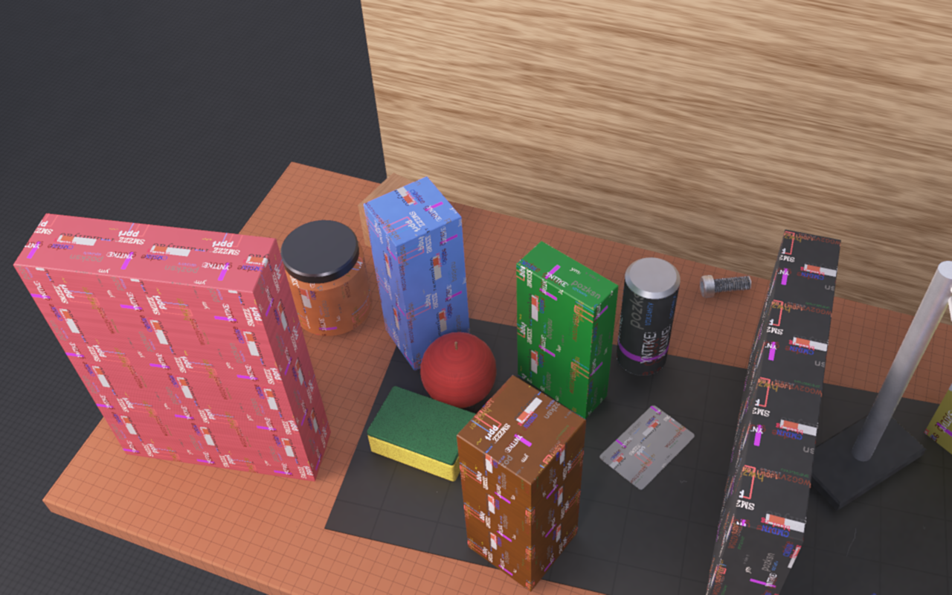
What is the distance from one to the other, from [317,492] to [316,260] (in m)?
0.238

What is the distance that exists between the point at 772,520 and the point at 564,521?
20.4cm

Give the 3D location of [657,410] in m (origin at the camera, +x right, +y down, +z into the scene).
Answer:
(0.186, 0.116, 1.016)

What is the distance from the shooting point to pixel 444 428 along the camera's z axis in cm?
97.1

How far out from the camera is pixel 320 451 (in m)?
0.991

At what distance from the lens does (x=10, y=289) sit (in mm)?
2208

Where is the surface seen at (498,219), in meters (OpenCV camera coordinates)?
(0.028, -0.095, 1.207)

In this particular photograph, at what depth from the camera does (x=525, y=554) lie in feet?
2.779

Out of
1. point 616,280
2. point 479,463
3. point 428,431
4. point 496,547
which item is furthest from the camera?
point 616,280

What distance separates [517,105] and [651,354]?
0.537 metres

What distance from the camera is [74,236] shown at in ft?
2.648

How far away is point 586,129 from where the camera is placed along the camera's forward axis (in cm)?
140.2

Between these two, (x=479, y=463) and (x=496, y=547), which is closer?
(x=479, y=463)

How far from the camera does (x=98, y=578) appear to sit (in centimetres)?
175.6

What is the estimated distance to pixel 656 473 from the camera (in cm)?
97.0

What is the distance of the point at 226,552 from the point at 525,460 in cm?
34.6

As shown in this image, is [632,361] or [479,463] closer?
[479,463]
